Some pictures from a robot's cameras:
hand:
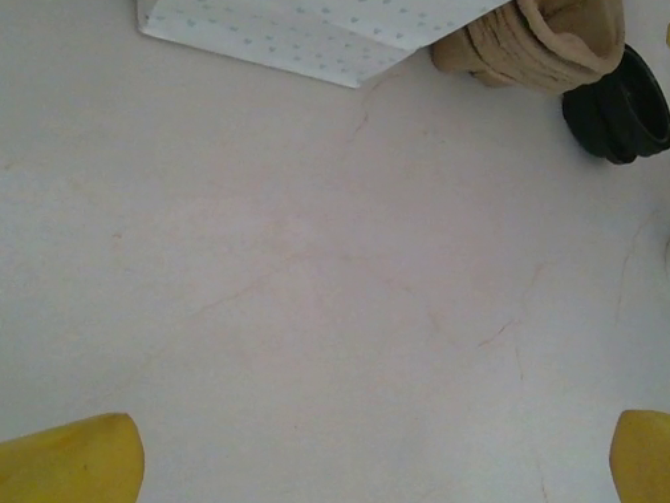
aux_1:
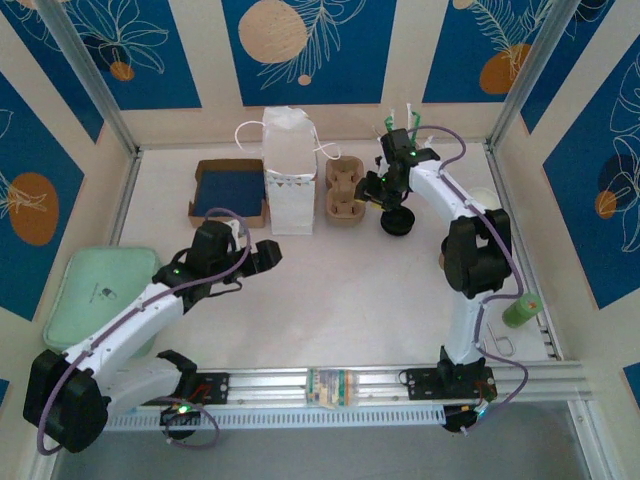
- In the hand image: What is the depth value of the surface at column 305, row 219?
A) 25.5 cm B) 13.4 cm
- A)
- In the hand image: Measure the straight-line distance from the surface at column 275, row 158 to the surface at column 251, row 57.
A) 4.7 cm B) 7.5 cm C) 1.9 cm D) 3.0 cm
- A)
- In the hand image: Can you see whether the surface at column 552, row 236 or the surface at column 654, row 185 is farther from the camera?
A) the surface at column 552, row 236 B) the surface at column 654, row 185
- B)
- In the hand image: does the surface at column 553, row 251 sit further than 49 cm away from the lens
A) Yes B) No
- B)
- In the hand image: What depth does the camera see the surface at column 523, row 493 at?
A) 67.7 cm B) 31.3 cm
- B)
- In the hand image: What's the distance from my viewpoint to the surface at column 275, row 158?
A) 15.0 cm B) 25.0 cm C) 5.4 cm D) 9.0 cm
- B)
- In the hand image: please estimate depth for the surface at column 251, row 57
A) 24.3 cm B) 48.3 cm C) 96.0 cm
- A)
